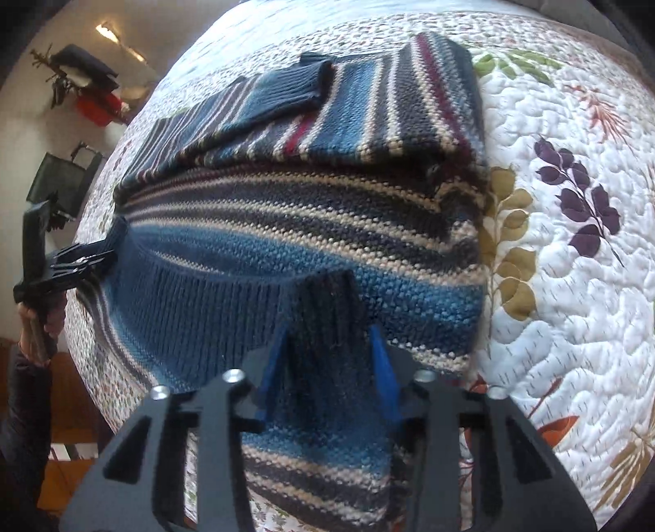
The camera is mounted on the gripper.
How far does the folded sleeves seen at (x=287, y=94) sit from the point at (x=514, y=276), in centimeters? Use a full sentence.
Going straight from the point at (x=514, y=276) to the folded sleeves seen at (x=287, y=94) covers 22.9 centimeters.
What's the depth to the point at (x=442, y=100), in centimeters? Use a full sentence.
From where the picture was taken, the point at (x=442, y=100) is about 11.3 centimeters away.
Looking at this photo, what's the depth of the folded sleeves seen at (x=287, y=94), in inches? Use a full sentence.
The distance between the lens and the folded sleeves seen at (x=287, y=94) is 7.4 inches.
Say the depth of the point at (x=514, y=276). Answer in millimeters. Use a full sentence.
The camera is separated from the point at (x=514, y=276) by 108 millimeters.
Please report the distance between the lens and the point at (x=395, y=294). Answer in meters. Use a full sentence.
The point at (x=395, y=294) is at a depth of 0.121 meters.
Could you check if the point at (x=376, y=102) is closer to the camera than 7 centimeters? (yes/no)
no
